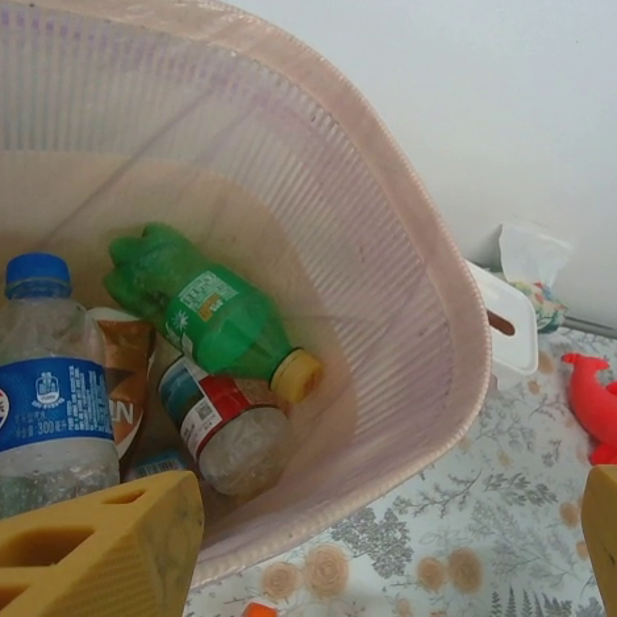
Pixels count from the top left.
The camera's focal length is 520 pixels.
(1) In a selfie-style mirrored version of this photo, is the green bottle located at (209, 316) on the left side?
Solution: No.
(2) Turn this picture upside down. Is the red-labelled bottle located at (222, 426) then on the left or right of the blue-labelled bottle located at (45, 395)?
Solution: Left.
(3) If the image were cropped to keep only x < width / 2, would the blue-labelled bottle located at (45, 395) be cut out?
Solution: No.
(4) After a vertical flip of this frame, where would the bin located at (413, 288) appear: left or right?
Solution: Right.
